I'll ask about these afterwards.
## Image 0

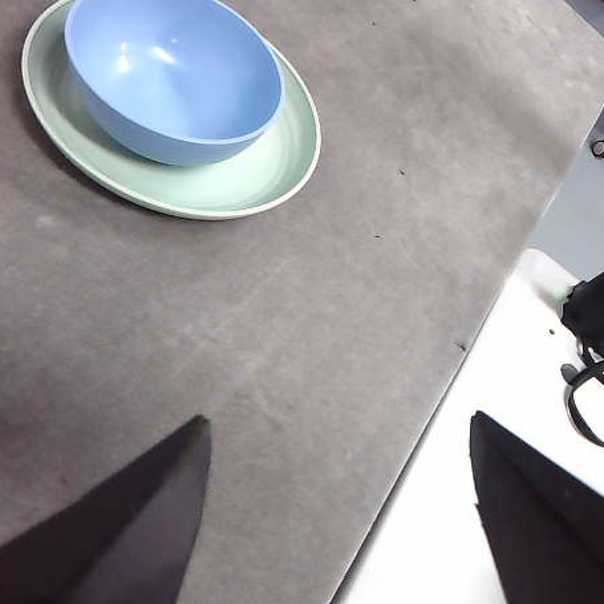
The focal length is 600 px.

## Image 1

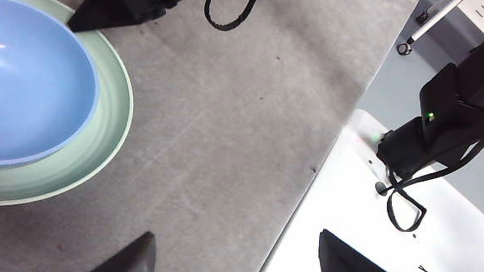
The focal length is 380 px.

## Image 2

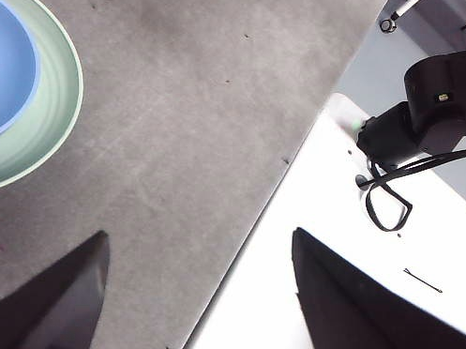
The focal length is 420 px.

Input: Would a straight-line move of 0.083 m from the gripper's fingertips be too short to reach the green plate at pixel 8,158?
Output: yes
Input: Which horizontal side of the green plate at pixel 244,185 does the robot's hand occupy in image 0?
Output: right
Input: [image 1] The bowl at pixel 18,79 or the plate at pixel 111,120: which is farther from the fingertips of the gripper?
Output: the bowl
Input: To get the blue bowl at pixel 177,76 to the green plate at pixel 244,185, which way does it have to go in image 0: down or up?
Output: down
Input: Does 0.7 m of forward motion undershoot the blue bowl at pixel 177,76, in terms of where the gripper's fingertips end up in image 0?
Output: no
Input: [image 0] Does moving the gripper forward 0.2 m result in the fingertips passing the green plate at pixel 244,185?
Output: no
